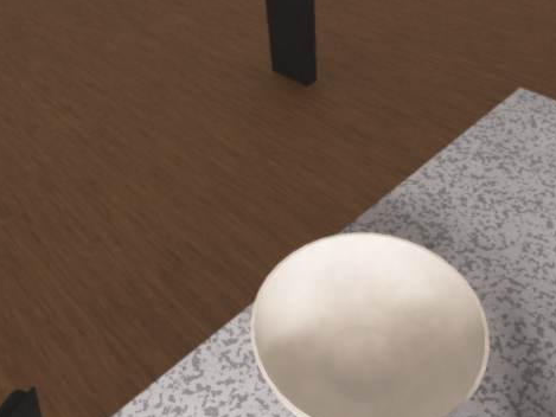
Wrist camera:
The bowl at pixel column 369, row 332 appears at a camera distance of 0.44m.
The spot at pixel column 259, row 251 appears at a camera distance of 1.74m.
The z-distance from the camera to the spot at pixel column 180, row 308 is 1.59m.
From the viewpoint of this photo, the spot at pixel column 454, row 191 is 0.57m away.
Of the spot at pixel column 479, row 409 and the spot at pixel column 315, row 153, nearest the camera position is the spot at pixel column 479, row 409.
